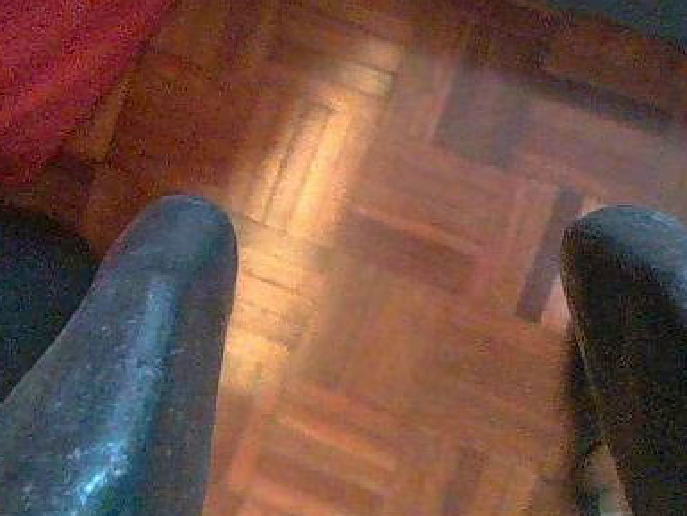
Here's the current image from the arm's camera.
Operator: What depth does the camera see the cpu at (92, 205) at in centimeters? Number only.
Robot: Not in view.
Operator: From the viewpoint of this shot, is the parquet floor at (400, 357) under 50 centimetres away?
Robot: No.
